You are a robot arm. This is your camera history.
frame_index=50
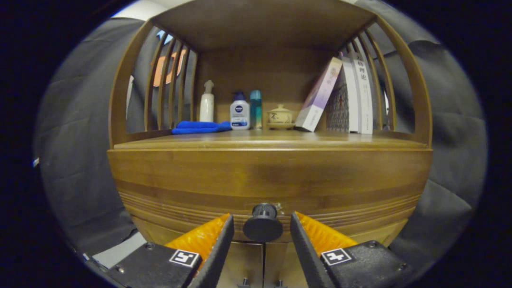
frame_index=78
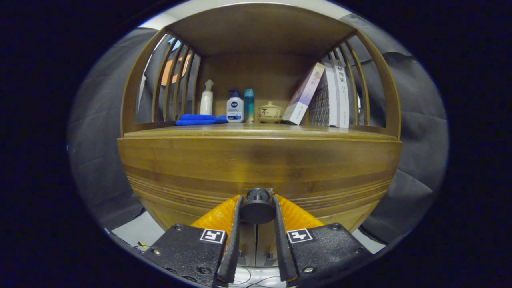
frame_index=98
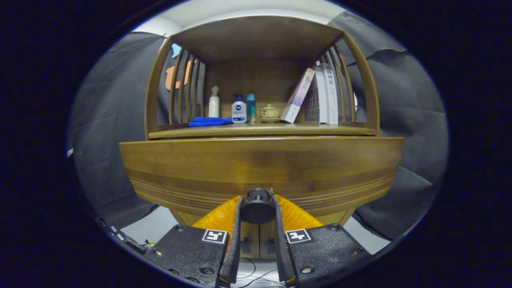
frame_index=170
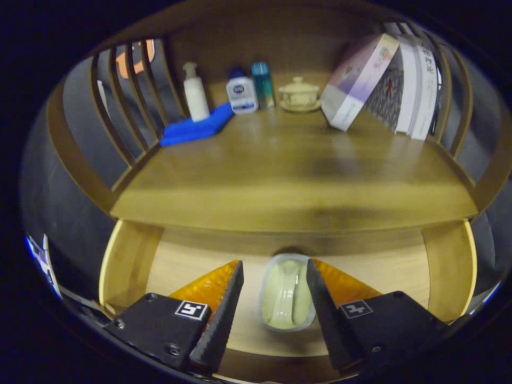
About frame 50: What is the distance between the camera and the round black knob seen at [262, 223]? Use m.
About 0.118 metres.
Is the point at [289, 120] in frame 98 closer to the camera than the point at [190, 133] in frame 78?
No.
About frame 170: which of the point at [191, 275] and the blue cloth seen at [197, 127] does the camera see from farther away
The blue cloth seen at [197, 127].
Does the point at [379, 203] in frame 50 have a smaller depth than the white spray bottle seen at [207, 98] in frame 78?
Yes.
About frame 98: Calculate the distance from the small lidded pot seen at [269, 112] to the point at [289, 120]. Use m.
About 0.111 metres.
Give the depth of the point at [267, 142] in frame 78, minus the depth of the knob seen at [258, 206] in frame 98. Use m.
0.032 metres.
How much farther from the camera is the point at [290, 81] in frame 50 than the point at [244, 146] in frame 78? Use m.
0.337 metres.
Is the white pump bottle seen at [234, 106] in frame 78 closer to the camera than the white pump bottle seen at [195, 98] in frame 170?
No.
